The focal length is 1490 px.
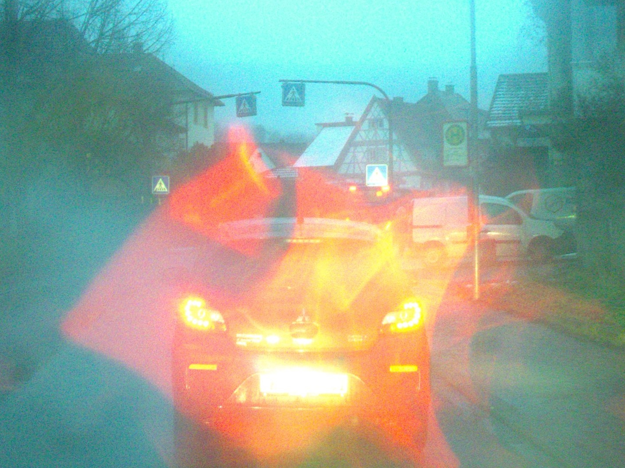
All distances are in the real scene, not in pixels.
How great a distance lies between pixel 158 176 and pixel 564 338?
46558mm

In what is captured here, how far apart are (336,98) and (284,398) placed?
44812 mm

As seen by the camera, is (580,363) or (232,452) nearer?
(232,452)

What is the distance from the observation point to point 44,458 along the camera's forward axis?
8909mm

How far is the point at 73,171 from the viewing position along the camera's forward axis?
216 feet

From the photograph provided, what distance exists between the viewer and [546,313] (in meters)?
19.2

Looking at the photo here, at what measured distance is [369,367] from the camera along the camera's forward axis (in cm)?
858

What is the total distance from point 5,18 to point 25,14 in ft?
1.80

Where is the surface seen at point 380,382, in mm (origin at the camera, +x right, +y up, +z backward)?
(391, -855, -8636)

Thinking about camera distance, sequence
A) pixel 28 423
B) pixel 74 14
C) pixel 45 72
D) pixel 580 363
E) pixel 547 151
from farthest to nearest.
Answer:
pixel 547 151 → pixel 45 72 → pixel 74 14 → pixel 580 363 → pixel 28 423

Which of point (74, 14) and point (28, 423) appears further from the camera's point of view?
point (74, 14)

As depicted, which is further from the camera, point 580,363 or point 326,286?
point 580,363

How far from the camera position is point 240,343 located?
8.67m

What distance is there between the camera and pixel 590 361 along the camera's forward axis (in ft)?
47.5

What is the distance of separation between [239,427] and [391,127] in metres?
44.9

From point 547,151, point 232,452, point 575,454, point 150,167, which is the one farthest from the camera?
point 150,167

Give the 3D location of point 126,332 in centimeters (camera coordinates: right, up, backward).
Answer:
(-108, -57, -864)

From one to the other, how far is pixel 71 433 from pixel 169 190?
172 feet

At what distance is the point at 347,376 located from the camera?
8566 millimetres

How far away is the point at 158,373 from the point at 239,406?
50 centimetres

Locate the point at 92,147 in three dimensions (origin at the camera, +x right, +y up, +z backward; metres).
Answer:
(-9.13, 3.57, -61.80)

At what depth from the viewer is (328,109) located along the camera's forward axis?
5309 centimetres

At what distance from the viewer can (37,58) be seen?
3805 centimetres
